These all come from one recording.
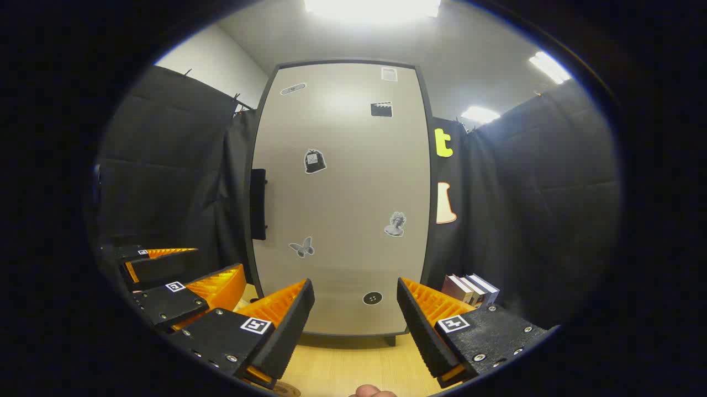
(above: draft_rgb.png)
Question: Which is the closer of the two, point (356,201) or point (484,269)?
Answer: point (356,201)

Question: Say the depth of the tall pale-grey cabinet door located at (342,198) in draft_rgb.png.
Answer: 13.0 inches

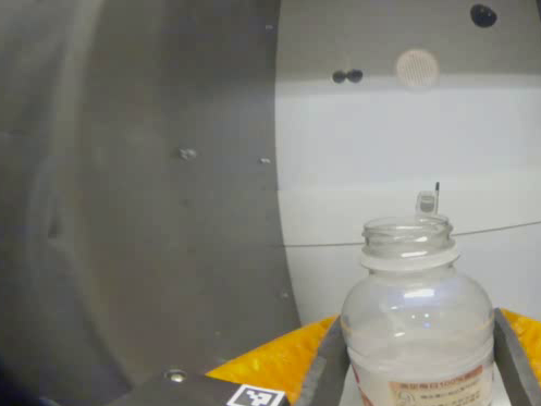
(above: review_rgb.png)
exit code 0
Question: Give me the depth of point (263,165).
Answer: 13.6 inches

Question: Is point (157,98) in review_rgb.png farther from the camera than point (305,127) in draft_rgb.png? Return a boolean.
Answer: false

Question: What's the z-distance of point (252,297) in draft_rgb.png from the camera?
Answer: 21.7 inches

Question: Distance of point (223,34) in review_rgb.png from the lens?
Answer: 9.6 inches

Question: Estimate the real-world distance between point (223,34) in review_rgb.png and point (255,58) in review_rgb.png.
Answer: 2.8 inches

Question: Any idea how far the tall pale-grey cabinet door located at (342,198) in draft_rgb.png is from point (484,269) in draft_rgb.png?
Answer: 39.4 inches

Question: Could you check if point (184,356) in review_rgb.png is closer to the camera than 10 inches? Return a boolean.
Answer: true

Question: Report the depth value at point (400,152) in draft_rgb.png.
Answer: 12.9 inches

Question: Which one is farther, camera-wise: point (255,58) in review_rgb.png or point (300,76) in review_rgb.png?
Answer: point (300,76) in review_rgb.png

